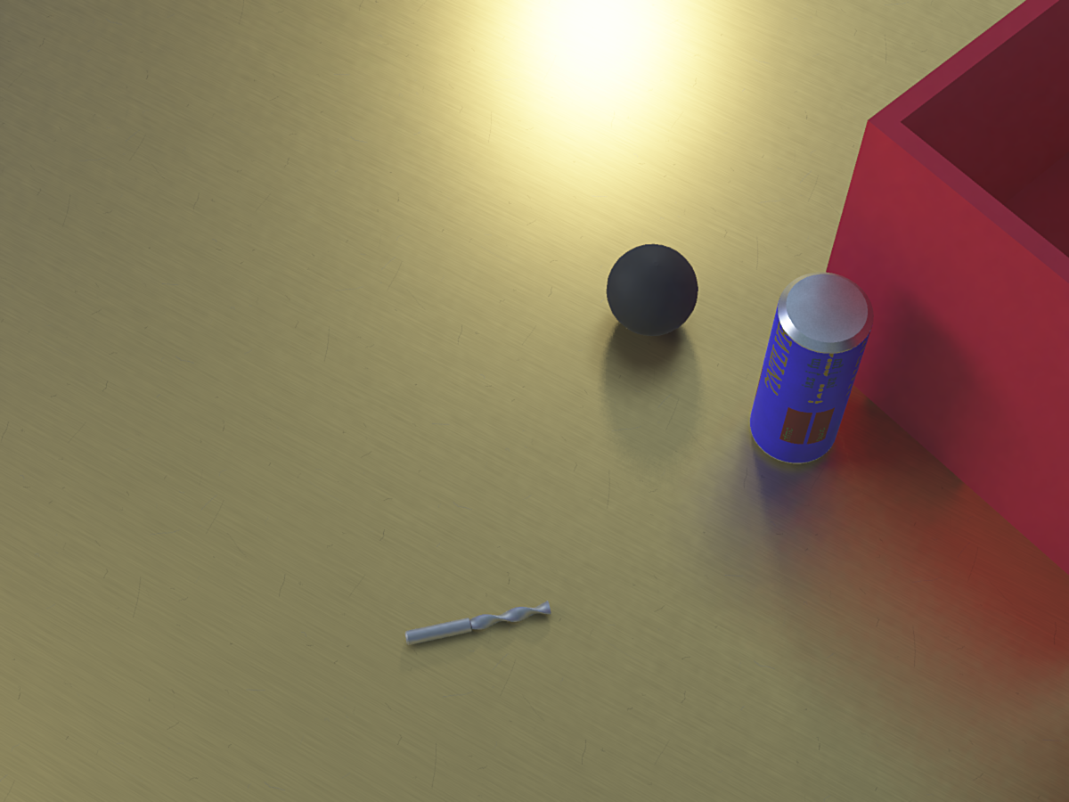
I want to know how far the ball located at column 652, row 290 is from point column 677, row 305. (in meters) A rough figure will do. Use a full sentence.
A string stretched from the ball located at column 652, row 290 to point column 677, row 305 would measure 0.02 meters.
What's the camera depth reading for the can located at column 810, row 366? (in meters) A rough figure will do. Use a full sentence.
The depth of the can located at column 810, row 366 is 1.06 meters.
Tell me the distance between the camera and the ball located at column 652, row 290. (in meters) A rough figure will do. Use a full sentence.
The camera is separated from the ball located at column 652, row 290 by 1.15 meters.
